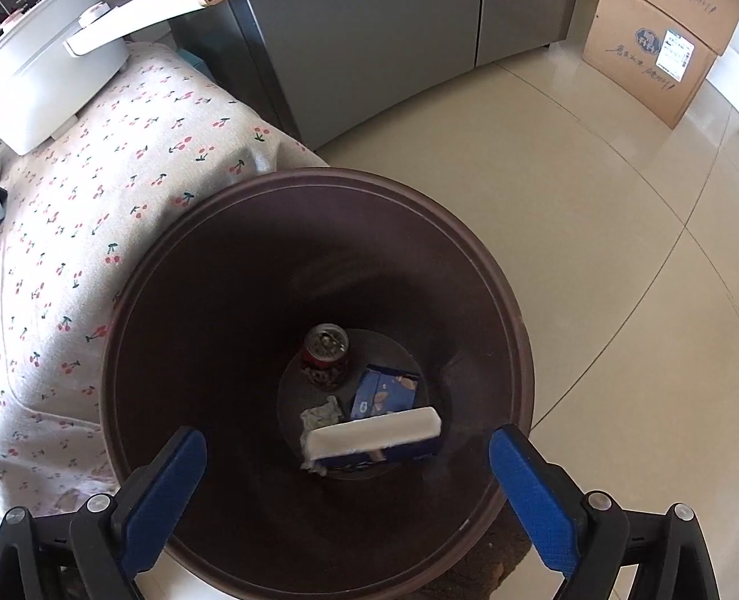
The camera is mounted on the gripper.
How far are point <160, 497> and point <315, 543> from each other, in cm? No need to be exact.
16 centimeters.
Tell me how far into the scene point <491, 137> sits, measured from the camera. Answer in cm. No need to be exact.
56 centimeters.
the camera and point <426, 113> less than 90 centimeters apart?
Yes.
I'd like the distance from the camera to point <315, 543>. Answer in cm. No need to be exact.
19 centimeters.
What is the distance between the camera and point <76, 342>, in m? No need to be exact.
0.17 meters.
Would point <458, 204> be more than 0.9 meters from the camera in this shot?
No.
